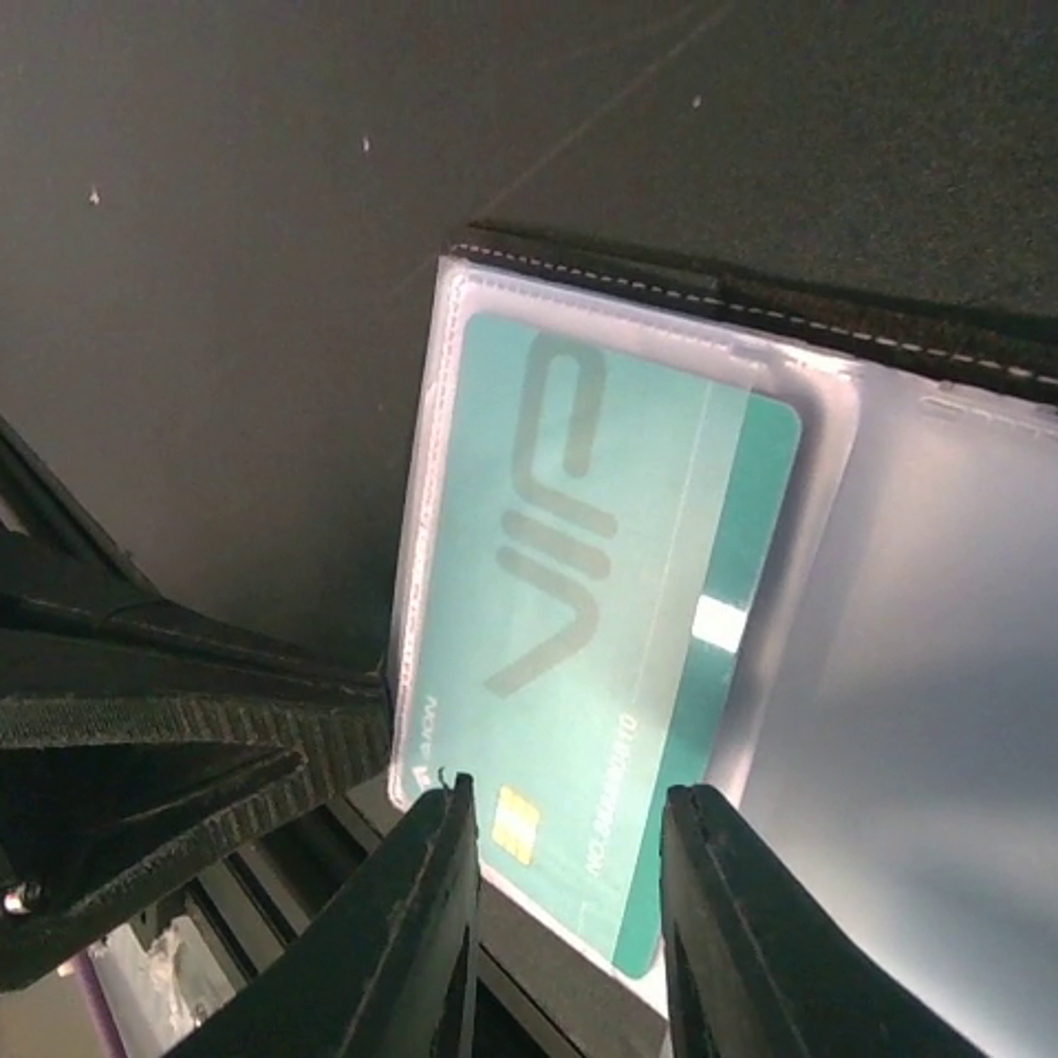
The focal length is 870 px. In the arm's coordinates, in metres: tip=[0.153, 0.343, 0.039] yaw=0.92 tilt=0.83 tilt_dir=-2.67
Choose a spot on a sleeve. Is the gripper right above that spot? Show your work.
Sleeve: pixel (587, 640)
Spot straight below the gripper: (690, 774)
Gap right in the picture ≈ -0.016 m
Gap up in the picture ≈ 0.016 m
Picture right, in the arm's axes = (cos(yaw), sin(yaw)) = (cos(0.92), sin(0.92)) = (0.606, 0.796)
Picture up, in the arm's axes = (-sin(yaw), cos(yaw)) = (-0.796, 0.606)
Move = gap right × picture right + gap up × picture up = -0.016 × (0.606, 0.796) + 0.016 × (-0.796, 0.606) = (-0.022, -0.003) m
Goal = tip + move = (0.153, 0.343) + (-0.022, -0.003) = (0.131, 0.340) m
Length of the move = √((-0.022)² + (-0.003)²) = 0.022 m
Lined up (within 0.02 m)? 0.022 ≥ 0.02, so no
